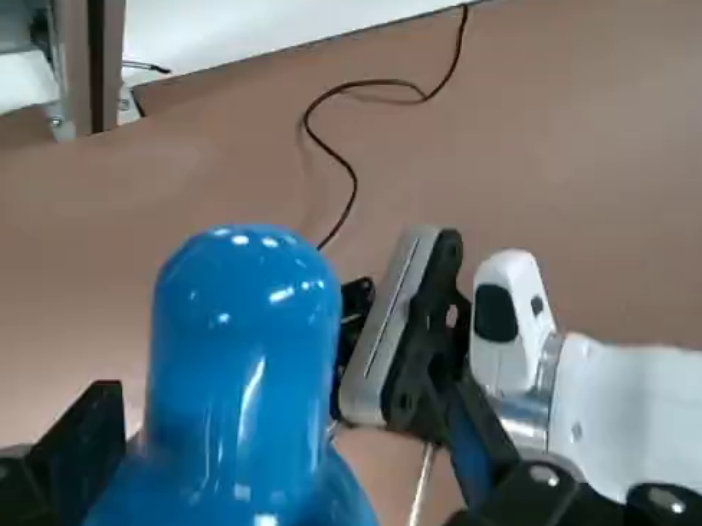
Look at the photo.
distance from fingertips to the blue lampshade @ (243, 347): 0.032 m.
